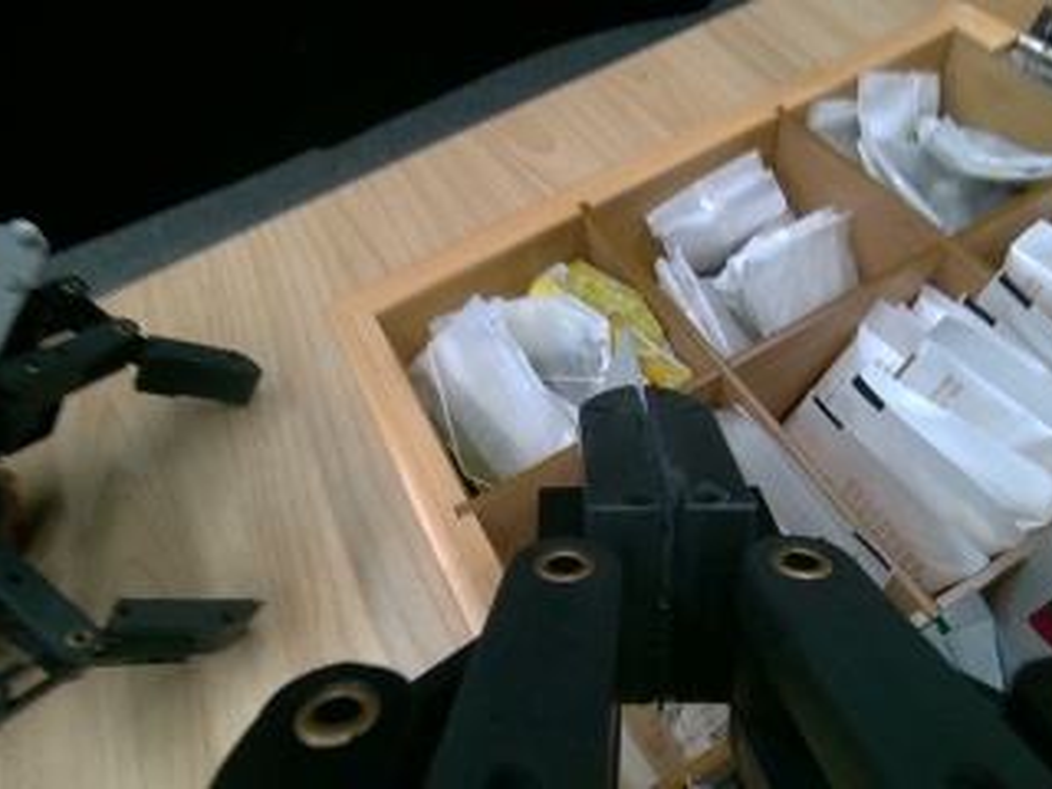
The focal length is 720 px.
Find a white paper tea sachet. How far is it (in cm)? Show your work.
Location: (734, 205)
Opposite edges: (664, 253), (774, 180)
Size in pixels = √((774 − 664)² + (253 − 180)²) = 132 px
Real size ≈ 4.1 cm
Depth = focal length × real size ÷ size in pixels = 720 × 4.1 ÷ 132 = 22.4 cm
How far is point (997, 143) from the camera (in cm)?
20.5
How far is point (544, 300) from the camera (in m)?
0.198
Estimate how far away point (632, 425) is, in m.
0.107
